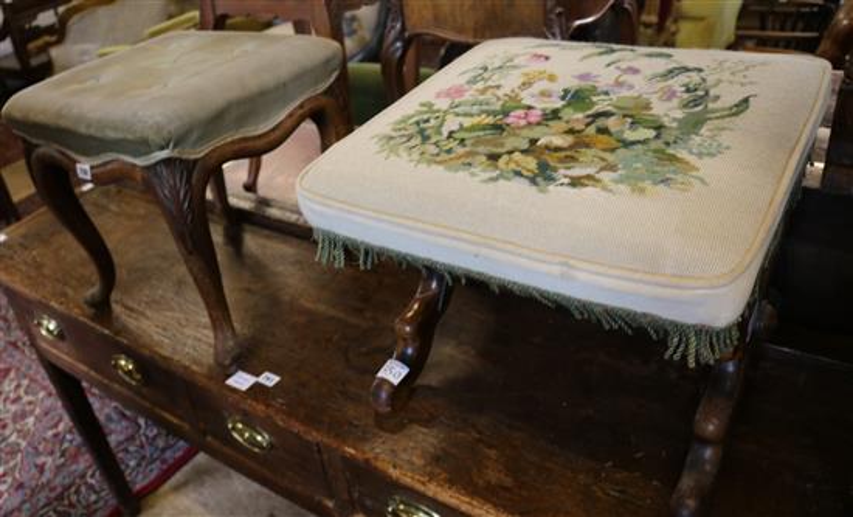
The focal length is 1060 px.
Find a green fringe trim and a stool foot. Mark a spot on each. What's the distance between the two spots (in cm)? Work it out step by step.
Green fringe trim: pixel (580, 309), depth ≈ 112.5 cm
Stool foot: pixel (196, 244), depth ≈ 148.1 cm
Gap in the image plane ≈ 49.1 cm
Depth gap = 148.1 - 112.5 = 35.6 cm
Distance = √(gap in the image plane² + depth gap²) = √(49.1² + 35.6²) = 60.6 cm
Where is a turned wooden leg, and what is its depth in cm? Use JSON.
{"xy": [717, 416], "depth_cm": 120.0}
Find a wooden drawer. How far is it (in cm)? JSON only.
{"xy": [104, 359], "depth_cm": 181.2}
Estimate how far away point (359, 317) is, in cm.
166.8
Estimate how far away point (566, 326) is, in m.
1.601
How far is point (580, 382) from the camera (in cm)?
147.5
